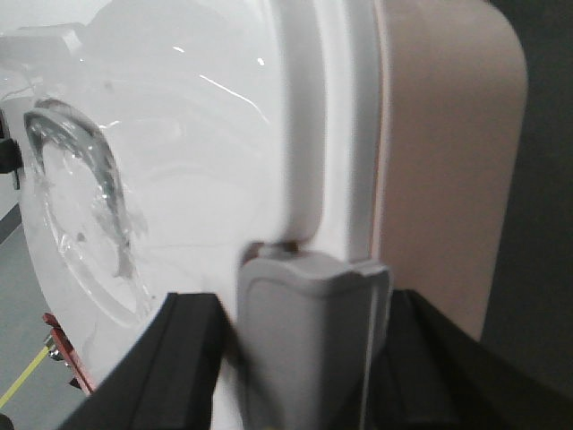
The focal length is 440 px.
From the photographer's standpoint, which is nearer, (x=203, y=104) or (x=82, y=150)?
(x=203, y=104)

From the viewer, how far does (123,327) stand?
0.737 feet

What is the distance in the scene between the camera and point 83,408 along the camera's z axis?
70 millimetres

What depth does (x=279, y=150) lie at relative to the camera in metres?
0.090

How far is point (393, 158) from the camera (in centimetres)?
9.1

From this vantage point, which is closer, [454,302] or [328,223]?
[328,223]

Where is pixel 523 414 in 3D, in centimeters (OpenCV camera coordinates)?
(3.4, 3.1, 6.5)

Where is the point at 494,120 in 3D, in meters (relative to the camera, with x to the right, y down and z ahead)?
(0.049, -0.019, 0.107)

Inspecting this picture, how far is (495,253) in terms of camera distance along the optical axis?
0.129 m

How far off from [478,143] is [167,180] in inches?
3.29

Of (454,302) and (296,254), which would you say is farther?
(454,302)

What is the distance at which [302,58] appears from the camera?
8.4cm

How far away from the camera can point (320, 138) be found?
0.090 metres

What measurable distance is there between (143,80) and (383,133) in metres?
0.072

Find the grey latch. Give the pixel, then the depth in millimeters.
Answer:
(308,350), 88 millimeters

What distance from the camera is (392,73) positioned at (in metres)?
0.085

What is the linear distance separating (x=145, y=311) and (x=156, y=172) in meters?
0.077
